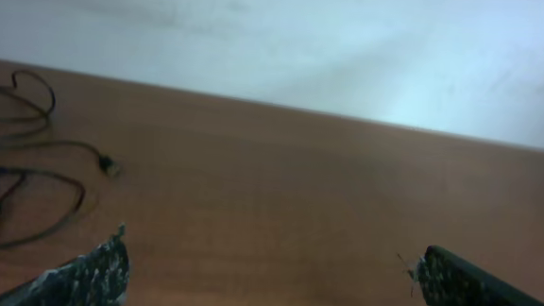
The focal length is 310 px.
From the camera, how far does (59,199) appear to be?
322 millimetres

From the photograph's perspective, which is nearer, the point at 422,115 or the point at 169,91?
the point at 169,91

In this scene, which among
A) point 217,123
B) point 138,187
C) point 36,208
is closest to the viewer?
point 36,208

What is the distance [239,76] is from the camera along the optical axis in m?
0.60

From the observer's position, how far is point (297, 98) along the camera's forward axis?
62.5 cm

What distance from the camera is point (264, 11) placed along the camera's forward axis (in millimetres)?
538

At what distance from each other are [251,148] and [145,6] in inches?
12.54

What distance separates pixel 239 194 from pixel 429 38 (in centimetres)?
46.2

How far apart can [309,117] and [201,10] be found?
275mm

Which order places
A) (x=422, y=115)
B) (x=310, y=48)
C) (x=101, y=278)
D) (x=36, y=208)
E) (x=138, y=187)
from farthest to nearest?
(x=422, y=115) > (x=310, y=48) > (x=138, y=187) > (x=36, y=208) > (x=101, y=278)

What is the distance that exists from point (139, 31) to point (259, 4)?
223 millimetres

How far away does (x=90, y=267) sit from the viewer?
77mm

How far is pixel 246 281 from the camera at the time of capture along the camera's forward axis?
11.09 inches

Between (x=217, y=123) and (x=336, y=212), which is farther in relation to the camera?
(x=217, y=123)

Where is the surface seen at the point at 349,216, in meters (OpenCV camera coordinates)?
(0.098, 0.080, 0.381)

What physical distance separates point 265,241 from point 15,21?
1.954 ft

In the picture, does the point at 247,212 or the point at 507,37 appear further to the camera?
the point at 507,37

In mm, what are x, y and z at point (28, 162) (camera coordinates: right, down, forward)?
(-281, 11, 359)

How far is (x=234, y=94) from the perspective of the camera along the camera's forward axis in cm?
62.2

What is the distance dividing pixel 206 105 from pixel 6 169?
0.30 meters

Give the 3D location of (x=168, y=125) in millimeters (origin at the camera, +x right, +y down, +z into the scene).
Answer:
(-162, -44, 486)

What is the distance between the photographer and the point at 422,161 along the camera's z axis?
0.54m

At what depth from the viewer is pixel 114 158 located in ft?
1.30
